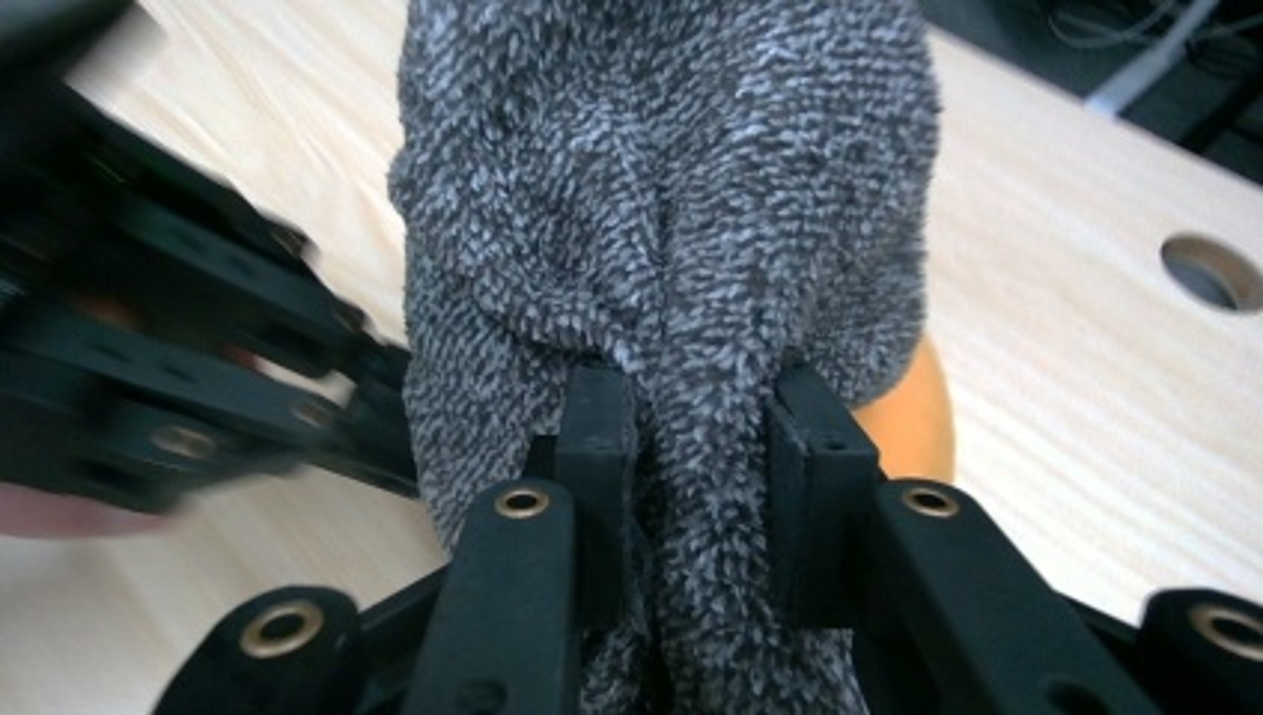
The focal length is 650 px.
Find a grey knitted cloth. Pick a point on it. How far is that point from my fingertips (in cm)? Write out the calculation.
Where the fingertips would meet: at (681, 394), depth ≈ 11.2 cm
Grey knitted cloth: at (659, 171), depth ≈ 9.0 cm
Forward = object depth - fingertip depth = 9.0 - 11.2 = -2.2 cm
Right of the fingertips ≈ -0.5 cm
Down from the fingertips ≈ -3.2 cm
Distance = sqrt(forward^2 + right^2 + down^2) = sqrt((-2.2)^2 + (-0.5)^2 + (-3.2)^2) = 3.9 cm
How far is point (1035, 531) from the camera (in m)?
0.233
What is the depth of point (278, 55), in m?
0.343
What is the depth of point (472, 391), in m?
0.095
